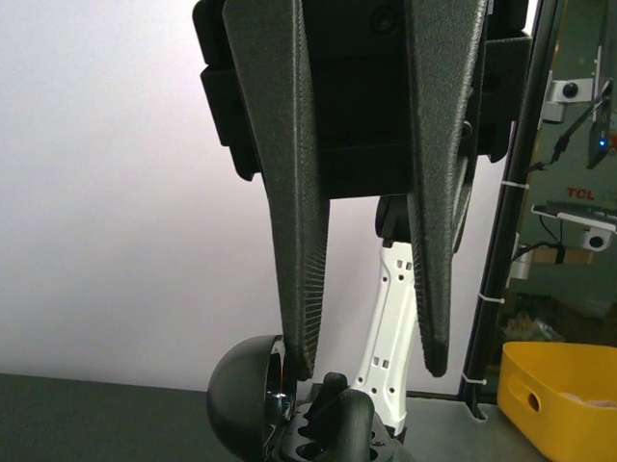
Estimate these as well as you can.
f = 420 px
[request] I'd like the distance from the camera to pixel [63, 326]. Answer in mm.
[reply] 735 millimeters
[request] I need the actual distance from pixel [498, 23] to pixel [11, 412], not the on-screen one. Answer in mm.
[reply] 765 millimeters
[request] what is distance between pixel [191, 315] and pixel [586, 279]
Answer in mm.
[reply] 2849 millimeters
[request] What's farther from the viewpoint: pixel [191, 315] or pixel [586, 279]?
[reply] Pixel [586, 279]
